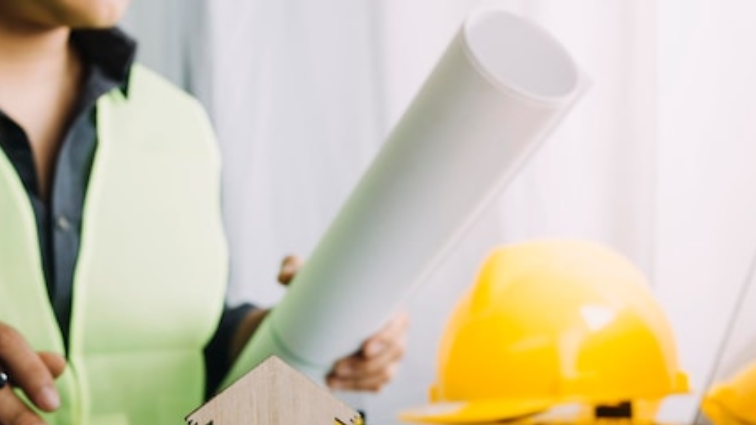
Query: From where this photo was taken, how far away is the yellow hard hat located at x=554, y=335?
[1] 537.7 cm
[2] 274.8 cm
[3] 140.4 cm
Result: 3
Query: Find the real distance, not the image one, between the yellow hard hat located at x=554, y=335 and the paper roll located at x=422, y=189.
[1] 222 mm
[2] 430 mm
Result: 2
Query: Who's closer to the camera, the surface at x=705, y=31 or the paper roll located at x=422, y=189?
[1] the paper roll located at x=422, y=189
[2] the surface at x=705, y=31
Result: 1
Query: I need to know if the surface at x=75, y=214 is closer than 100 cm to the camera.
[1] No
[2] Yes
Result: 1
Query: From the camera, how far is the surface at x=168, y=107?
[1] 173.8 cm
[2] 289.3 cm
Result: 1
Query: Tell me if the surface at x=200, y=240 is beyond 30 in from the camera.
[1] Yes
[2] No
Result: 1
